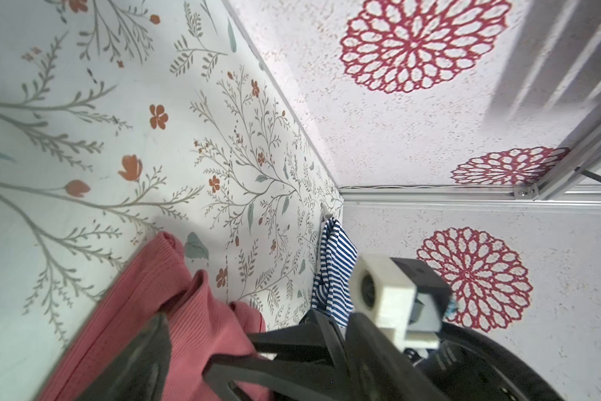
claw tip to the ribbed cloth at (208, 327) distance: 6 cm
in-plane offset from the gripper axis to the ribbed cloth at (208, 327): 3 cm to the left and 4 cm down
